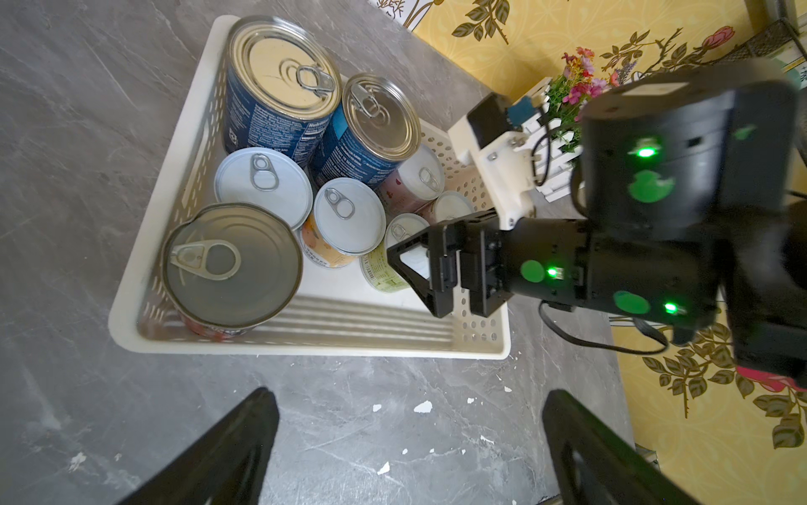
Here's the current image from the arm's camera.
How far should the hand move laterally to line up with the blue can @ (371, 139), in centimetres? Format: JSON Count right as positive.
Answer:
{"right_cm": -3.1}
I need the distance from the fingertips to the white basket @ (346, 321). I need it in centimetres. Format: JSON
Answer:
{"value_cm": 22.6}
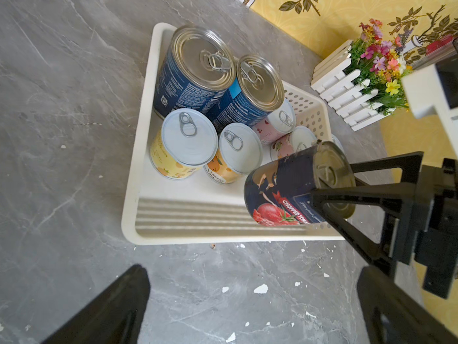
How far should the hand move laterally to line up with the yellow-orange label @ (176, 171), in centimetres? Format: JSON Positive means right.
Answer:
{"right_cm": -9.5}
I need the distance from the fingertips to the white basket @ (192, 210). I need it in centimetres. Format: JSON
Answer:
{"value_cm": 23.9}
